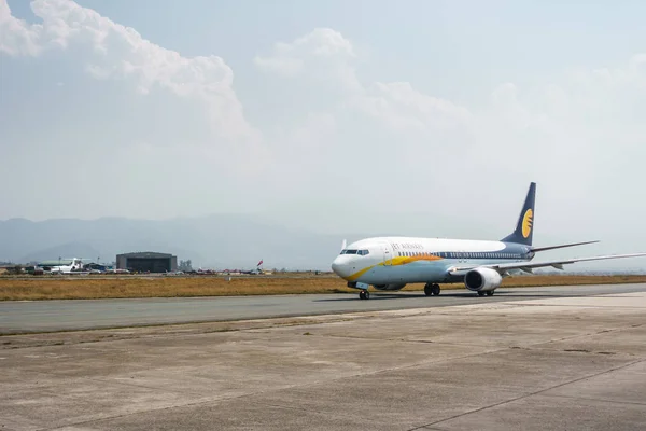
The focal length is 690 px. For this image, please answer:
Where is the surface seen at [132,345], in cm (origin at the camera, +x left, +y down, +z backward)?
(439, 300, -1591)

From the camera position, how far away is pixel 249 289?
55906 millimetres

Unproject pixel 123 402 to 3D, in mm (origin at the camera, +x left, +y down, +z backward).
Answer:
(2659, 2487, -9164)

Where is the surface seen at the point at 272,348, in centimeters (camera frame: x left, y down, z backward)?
(111, 295, -1529)

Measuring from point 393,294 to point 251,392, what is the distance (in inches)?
1492

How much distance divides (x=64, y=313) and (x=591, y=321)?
787 inches

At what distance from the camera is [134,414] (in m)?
8.42

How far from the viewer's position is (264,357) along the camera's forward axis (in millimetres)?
13836

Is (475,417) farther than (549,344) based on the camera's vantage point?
No

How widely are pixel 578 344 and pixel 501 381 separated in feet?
19.7

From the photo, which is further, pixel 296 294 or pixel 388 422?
pixel 296 294

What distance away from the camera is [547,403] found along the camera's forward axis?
9.01 metres

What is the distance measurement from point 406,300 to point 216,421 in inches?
1239

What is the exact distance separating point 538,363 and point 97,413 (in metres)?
7.97

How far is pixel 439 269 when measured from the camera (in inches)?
1860

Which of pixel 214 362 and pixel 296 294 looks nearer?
pixel 214 362

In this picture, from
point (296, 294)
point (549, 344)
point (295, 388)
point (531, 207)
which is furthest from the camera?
point (531, 207)

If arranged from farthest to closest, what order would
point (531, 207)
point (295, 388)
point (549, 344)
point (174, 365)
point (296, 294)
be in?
point (531, 207)
point (296, 294)
point (549, 344)
point (174, 365)
point (295, 388)

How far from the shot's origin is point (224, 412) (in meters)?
8.56

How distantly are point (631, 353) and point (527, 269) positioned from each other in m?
37.1

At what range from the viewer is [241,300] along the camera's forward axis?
38781 mm

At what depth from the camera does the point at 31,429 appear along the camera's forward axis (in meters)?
7.62

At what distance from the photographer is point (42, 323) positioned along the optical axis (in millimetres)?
22328
